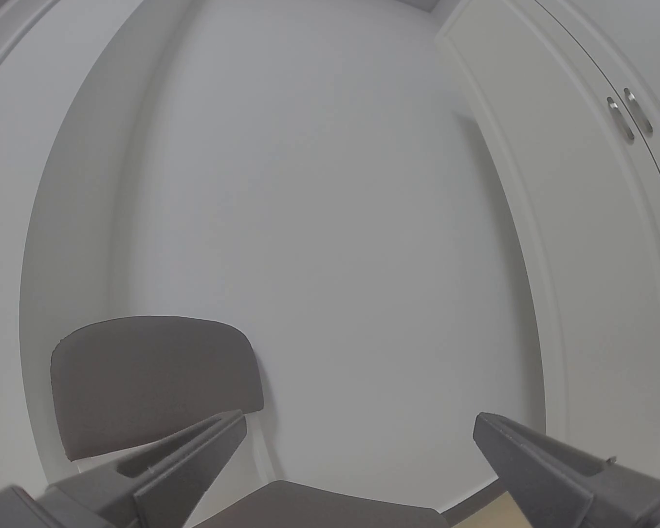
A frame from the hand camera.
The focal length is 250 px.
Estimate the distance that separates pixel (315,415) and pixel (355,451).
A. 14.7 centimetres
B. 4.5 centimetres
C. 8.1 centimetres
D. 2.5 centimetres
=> A
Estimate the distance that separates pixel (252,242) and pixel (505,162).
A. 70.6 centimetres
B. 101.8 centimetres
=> A
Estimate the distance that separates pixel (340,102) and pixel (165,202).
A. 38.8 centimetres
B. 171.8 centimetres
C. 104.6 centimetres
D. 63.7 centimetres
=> D
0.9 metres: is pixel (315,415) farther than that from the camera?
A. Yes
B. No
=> B
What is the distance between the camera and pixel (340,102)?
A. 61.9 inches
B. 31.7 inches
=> B
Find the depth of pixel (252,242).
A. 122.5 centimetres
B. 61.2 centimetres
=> B
